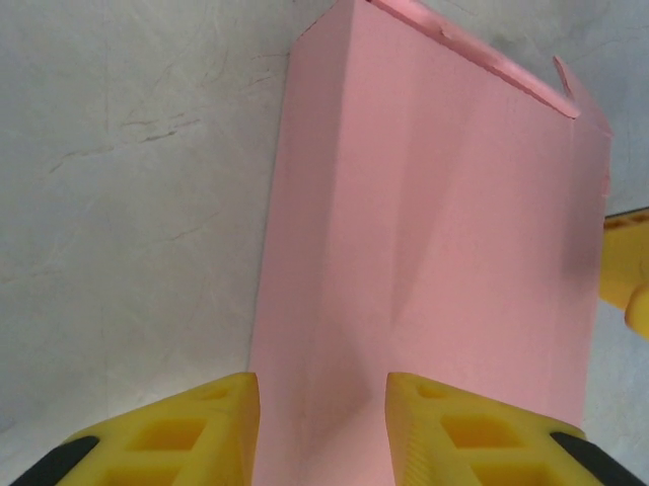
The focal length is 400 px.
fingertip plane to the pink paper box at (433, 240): 29 millimeters
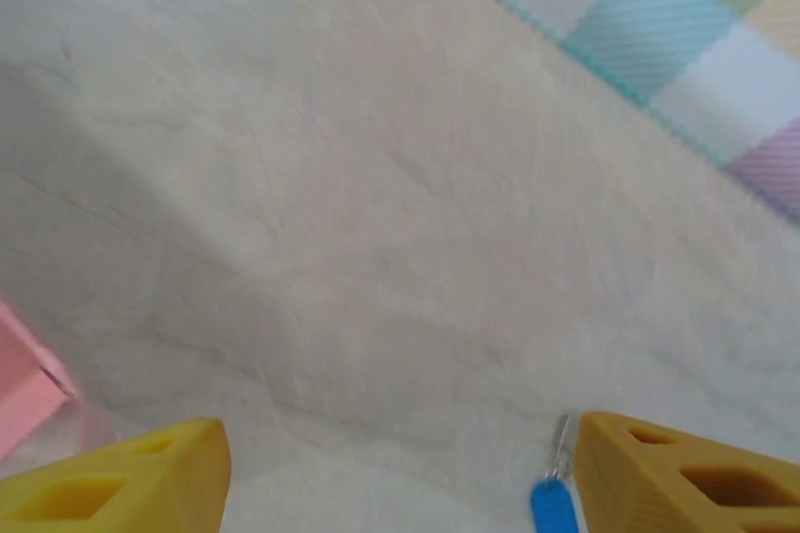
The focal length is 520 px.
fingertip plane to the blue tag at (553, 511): 104 millimeters
